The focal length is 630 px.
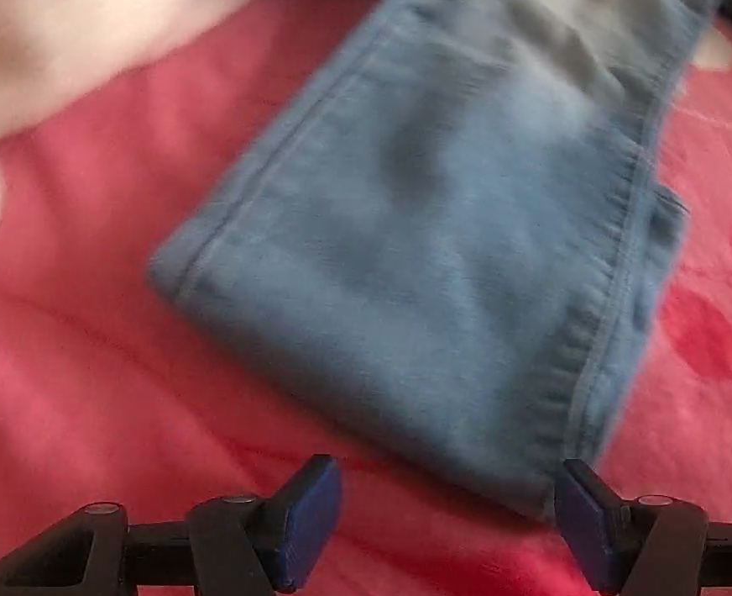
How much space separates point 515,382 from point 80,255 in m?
0.141

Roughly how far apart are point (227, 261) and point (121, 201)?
58mm

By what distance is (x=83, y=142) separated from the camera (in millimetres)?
212

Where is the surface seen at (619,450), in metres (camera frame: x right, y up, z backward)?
(0.076, -0.046, -0.175)

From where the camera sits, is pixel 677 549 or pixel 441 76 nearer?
pixel 677 549

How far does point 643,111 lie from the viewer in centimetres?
27.0

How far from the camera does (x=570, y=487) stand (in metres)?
0.116

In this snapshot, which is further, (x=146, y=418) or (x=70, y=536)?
(x=146, y=418)

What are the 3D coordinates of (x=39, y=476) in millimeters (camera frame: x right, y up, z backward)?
(-90, -46, -148)

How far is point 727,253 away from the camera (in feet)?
0.773

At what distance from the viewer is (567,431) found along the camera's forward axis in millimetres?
167

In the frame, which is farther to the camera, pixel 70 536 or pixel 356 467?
pixel 356 467

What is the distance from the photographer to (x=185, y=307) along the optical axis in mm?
166

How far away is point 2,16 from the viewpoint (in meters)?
0.165

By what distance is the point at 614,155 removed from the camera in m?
0.241

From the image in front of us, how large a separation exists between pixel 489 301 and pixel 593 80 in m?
0.158

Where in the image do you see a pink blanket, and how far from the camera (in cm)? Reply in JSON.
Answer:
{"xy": [27, 360], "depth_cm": 16.6}

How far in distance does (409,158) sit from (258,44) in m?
0.101
